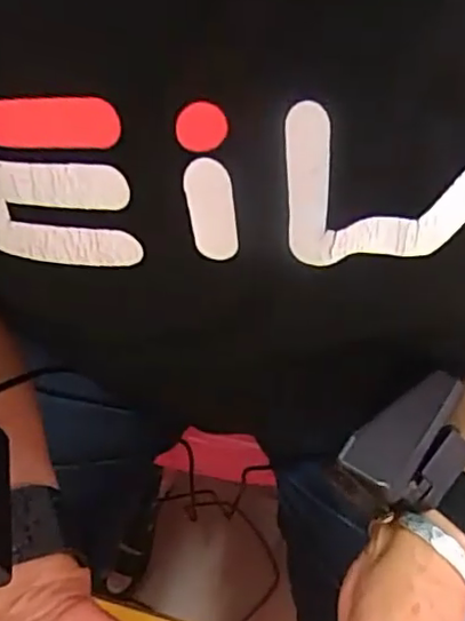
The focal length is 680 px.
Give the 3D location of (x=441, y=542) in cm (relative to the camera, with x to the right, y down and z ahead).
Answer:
(8.4, 9.3, 25.8)

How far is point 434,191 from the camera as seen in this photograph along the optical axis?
0.736ft

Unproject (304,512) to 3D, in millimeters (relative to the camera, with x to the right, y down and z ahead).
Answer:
(52, 147, 476)

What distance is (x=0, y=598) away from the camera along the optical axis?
27.3 cm

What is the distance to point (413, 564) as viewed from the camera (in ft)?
0.830

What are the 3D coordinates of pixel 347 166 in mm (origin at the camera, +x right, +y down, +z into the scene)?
(37, -43, 221)

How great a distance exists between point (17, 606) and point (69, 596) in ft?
0.072

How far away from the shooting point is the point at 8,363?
0.359 m

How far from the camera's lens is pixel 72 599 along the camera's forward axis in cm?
28.6

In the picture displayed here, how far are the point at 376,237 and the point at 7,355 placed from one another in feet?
0.688

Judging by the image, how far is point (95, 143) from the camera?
0.756 feet

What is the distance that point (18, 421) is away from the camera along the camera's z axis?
34.4 cm

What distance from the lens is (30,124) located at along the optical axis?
0.231 meters

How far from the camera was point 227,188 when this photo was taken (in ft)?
0.768
